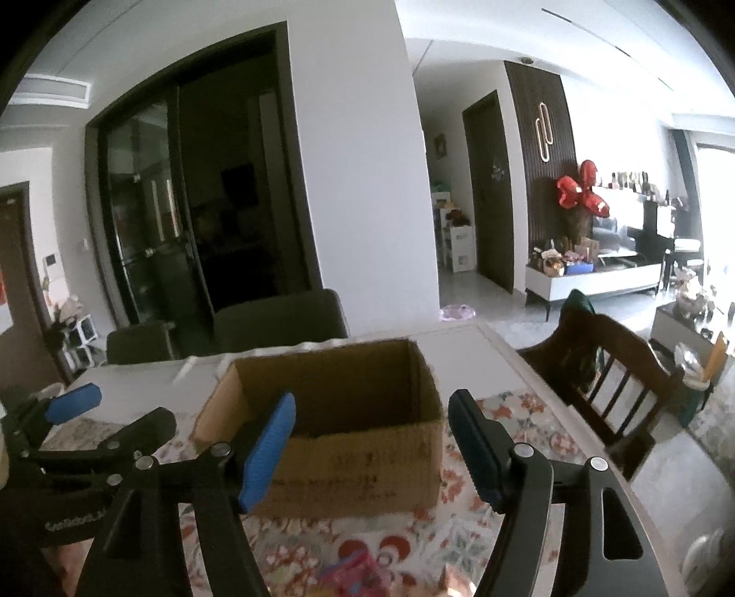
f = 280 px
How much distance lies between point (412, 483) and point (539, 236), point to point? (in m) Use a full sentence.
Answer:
The actual distance between point (412, 483) and point (539, 236) is close to 2.57m.
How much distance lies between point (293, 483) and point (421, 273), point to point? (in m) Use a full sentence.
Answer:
The actual distance between point (293, 483) and point (421, 273) is close to 1.32m.
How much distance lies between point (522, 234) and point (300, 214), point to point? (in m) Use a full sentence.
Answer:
The actual distance between point (522, 234) and point (300, 214) is close to 2.00m.
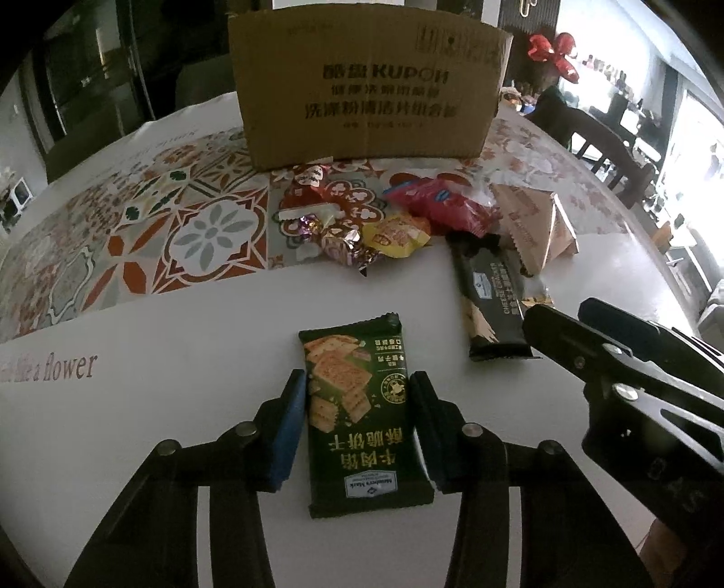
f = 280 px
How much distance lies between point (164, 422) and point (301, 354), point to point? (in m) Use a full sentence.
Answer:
The actual distance between point (164, 422) and point (301, 354) is close to 0.09m.
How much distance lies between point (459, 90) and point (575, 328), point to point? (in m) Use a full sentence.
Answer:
The actual distance between point (459, 90) and point (575, 328) is close to 0.22m.
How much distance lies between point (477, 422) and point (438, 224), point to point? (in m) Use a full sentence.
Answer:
The actual distance between point (477, 422) and point (438, 224) is close to 0.13m.
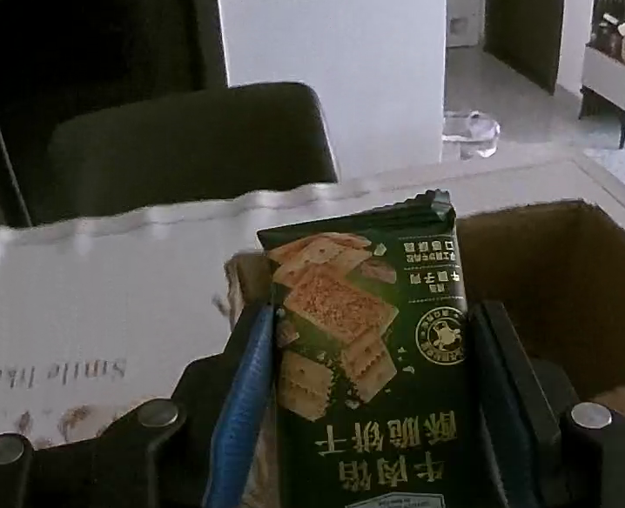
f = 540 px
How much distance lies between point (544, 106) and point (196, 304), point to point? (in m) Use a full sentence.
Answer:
The actual distance between point (544, 106) and point (196, 304) is close to 2.57m.
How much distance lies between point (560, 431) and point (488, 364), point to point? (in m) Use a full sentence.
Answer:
The actual distance between point (560, 431) and point (488, 364) is close to 0.03m.
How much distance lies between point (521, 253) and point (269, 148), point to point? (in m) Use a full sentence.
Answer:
The actual distance between point (521, 253) and point (269, 148) is close to 0.40m.
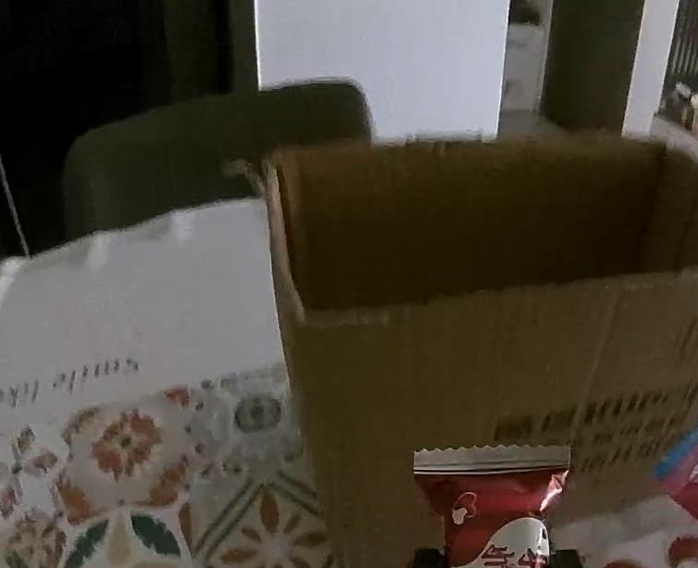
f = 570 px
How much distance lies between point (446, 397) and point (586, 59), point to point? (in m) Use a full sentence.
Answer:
The actual distance between point (446, 397) and point (586, 59) is close to 3.22m.
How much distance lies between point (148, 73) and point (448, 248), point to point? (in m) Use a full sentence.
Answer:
The actual distance between point (148, 73) and point (448, 248) is close to 1.34m.
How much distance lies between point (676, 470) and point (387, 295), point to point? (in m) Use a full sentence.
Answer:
The actual distance between point (676, 470) and point (387, 295) is close to 0.21m.
